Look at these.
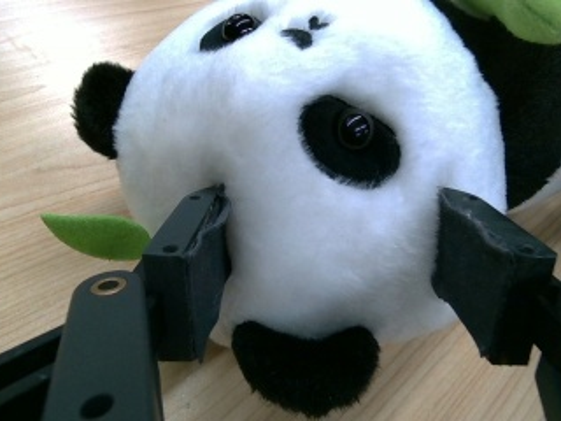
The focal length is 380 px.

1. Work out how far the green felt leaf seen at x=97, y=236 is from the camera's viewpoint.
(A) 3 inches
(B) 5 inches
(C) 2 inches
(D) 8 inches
(B) 5 inches
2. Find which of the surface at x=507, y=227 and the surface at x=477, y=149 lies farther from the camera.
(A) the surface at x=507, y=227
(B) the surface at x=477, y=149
(B) the surface at x=477, y=149
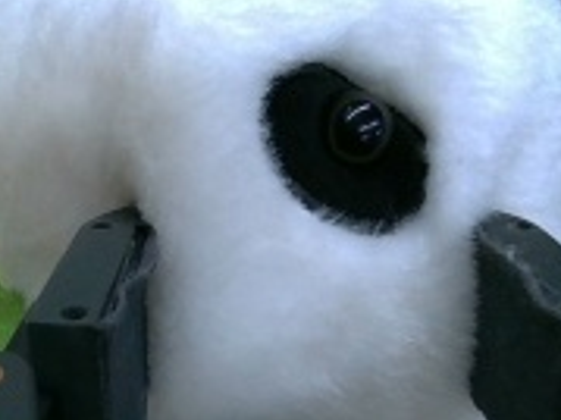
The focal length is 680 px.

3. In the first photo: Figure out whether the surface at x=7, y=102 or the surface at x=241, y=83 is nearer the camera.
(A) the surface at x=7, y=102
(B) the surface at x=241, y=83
(B) the surface at x=241, y=83
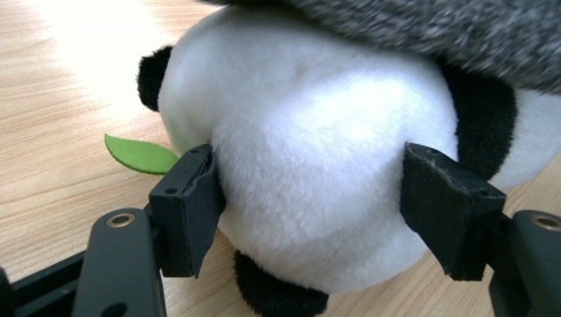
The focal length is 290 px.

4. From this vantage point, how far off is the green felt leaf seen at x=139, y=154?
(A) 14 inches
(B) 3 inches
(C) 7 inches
(C) 7 inches
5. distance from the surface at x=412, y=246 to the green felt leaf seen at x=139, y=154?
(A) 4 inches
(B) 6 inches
(B) 6 inches
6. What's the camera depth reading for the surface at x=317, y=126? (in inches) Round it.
3 inches.
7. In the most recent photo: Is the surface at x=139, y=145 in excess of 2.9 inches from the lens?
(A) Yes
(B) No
(A) Yes
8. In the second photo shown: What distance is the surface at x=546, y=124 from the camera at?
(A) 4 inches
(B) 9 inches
(A) 4 inches
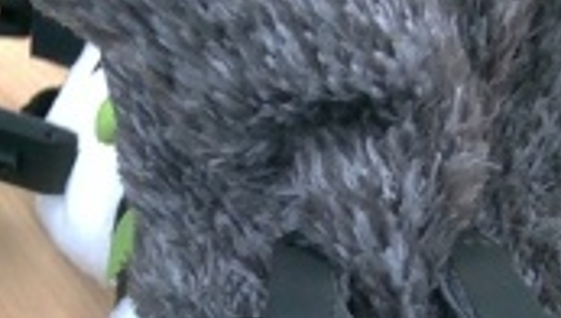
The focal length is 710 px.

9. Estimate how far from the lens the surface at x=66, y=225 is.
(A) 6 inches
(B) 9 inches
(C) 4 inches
(B) 9 inches
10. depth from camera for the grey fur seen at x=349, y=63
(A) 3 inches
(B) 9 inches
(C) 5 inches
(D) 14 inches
(A) 3 inches
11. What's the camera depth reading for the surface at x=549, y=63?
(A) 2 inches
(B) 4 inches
(B) 4 inches
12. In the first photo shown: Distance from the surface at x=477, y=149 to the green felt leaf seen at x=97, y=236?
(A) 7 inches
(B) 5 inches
(B) 5 inches
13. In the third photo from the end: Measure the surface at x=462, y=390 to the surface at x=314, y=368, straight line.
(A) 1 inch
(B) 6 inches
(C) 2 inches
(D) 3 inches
(A) 1 inch
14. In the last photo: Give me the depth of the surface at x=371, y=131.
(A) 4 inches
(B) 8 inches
(A) 4 inches
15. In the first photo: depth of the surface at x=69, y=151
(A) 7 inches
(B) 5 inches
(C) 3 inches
(A) 7 inches
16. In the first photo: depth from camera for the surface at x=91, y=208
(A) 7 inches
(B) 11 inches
(A) 7 inches
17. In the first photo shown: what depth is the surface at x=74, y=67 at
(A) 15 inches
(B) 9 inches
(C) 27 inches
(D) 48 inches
(B) 9 inches
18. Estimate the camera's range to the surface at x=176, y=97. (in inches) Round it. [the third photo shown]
4 inches.
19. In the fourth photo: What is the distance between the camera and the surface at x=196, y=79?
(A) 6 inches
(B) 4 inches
(B) 4 inches
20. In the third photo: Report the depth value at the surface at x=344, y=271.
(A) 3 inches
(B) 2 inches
(A) 3 inches
